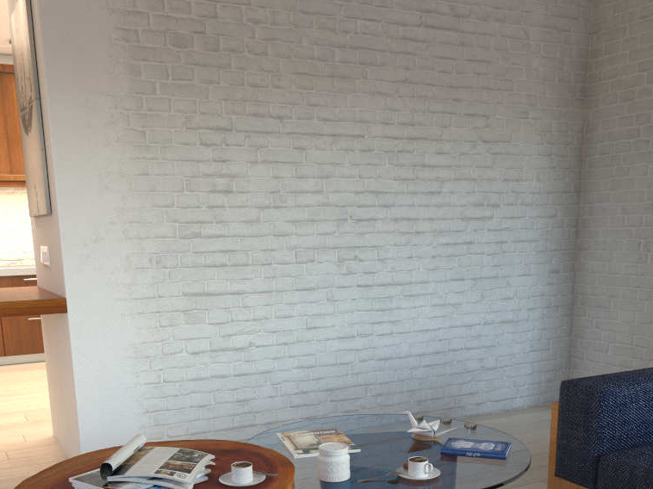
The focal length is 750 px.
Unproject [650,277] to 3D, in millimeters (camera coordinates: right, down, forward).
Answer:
(1976, 206, 4653)

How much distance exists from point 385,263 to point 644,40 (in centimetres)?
201

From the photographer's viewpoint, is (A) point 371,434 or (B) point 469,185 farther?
(B) point 469,185

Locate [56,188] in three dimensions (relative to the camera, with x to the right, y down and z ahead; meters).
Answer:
(-1.25, -0.25, 3.60)

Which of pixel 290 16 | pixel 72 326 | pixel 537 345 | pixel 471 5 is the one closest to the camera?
pixel 72 326

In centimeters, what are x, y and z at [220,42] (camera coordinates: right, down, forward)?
(-52, -97, 398)

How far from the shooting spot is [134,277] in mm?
3765

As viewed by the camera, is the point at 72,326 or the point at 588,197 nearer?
the point at 72,326

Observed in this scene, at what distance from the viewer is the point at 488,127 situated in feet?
15.7

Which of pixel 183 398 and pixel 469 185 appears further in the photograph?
pixel 469 185

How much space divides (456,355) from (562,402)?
188 centimetres

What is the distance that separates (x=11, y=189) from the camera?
25.2ft

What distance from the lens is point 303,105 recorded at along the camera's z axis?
165 inches

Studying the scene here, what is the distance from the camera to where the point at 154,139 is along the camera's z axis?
3822 millimetres

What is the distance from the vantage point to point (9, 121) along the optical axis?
24.0ft

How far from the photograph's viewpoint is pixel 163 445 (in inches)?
106

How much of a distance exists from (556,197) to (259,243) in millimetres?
2116

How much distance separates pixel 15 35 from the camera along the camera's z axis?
411 cm

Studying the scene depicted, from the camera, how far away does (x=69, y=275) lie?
362cm

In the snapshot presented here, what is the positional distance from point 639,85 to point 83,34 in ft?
10.4

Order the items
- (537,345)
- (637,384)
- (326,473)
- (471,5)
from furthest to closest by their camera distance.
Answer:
(537,345)
(471,5)
(637,384)
(326,473)

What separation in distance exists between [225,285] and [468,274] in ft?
5.25

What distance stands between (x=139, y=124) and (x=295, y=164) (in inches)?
33.0
